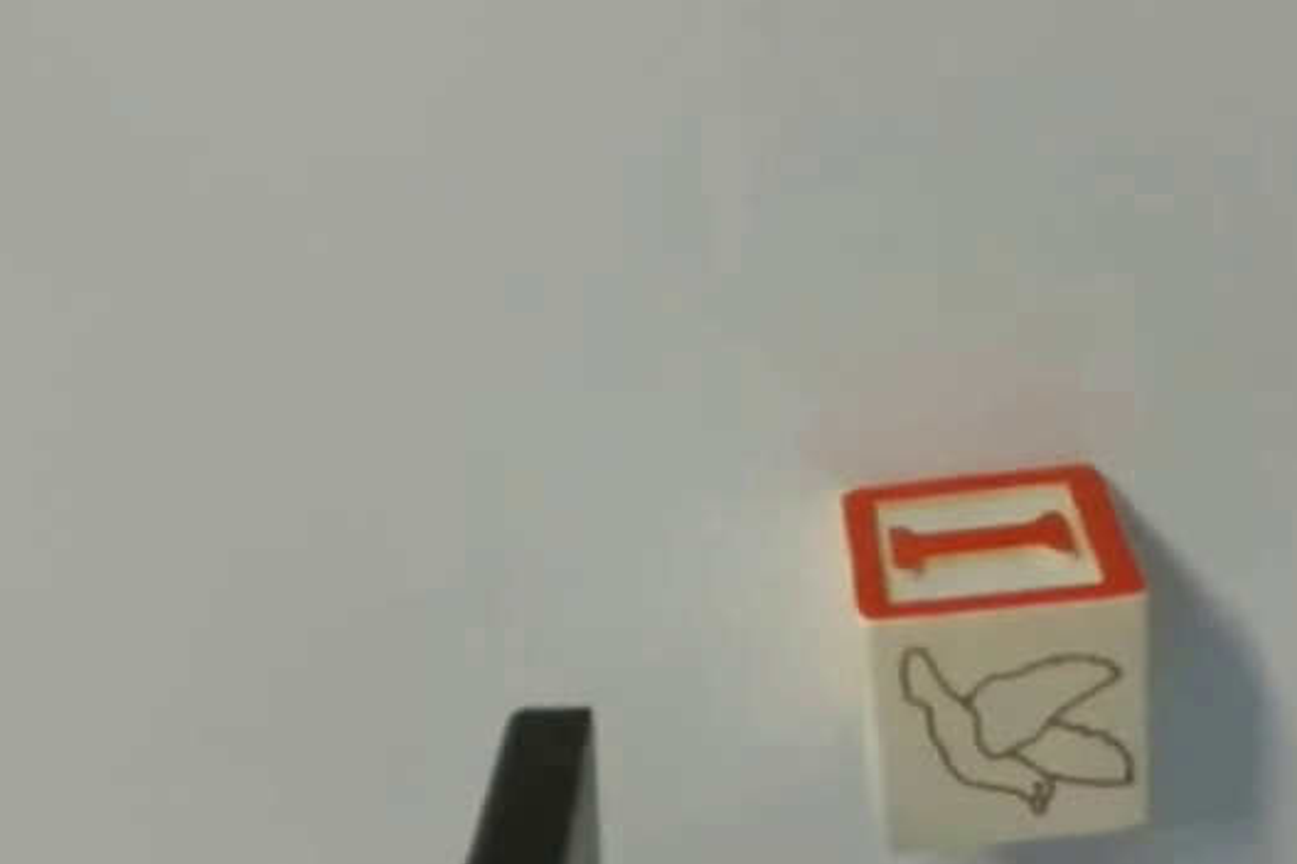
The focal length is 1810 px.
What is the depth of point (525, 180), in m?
0.186
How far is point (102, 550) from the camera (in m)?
0.205
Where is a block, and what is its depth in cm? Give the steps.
Pixel: (997, 587)
Opposite edges: (986, 473), (1025, 838)
Span in the image = sqrt((1025 - 986)^2 + (838 - 473)^2) = 367 px
Actual span: about 4.0 cm
Depth = focal length * actual span / span in the image = 1810 * 4.0 / 367 = 19.7 cm
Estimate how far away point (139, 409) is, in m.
0.197
